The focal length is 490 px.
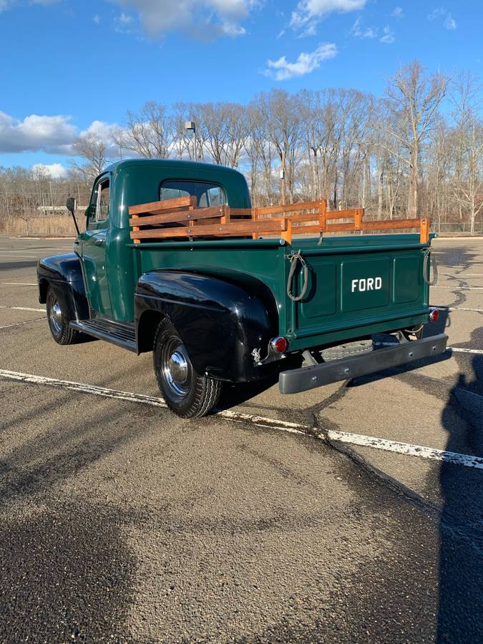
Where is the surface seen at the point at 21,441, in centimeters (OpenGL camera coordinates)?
(-169, -92, -373)

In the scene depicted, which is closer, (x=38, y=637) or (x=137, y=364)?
(x=38, y=637)

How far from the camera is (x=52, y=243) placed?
119ft

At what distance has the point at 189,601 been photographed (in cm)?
212

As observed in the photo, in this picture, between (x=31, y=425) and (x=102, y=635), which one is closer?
(x=102, y=635)

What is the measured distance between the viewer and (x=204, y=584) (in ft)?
7.29

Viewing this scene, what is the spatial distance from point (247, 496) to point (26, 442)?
73.3 inches

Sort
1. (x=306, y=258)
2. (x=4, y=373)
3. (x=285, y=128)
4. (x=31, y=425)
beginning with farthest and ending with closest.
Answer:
(x=285, y=128) → (x=4, y=373) → (x=31, y=425) → (x=306, y=258)

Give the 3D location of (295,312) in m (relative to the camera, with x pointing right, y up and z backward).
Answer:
(0.37, 0.07, -3.39)

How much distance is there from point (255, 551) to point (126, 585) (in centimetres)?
64

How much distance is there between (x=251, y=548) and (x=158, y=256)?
2.78 metres

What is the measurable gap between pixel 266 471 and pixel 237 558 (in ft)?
2.89

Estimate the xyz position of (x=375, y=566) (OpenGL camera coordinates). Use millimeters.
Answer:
(640, -1169, -2322)

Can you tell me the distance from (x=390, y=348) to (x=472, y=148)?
145 ft

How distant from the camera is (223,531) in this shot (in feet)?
8.59

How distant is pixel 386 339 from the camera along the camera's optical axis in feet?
21.3

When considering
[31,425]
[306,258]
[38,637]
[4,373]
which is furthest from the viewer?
[4,373]

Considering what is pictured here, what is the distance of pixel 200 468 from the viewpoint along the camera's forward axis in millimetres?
3297

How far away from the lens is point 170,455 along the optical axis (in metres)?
3.47

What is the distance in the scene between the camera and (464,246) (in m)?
25.2

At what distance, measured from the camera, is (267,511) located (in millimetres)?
2785

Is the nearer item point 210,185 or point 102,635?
point 102,635

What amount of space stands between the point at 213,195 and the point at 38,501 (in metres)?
3.85
